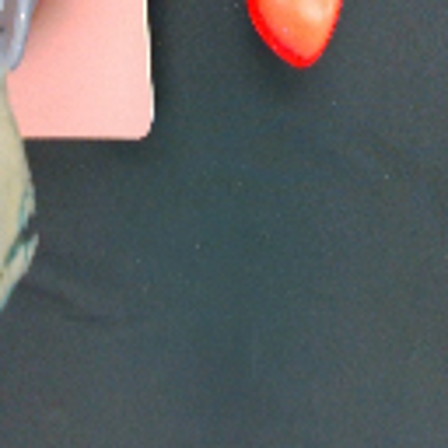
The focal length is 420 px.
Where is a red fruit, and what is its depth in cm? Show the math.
Position in the image: (295, 26)
Opposite edges: (260, 35), (330, 35)
Size in pixels = 330 - 260 = 70 px
Actual size: about 4.0 cm
Distance from the camera = focal length * actual size / size in pixels = 420 * 4.0 / 70 = 24.0 cm
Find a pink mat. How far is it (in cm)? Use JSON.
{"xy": [78, 71], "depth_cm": 26.5}
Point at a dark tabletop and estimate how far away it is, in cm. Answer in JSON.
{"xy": [264, 281], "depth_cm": 34.5}
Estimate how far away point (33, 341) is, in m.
0.360
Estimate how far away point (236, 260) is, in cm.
34.0
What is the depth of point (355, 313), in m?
0.354
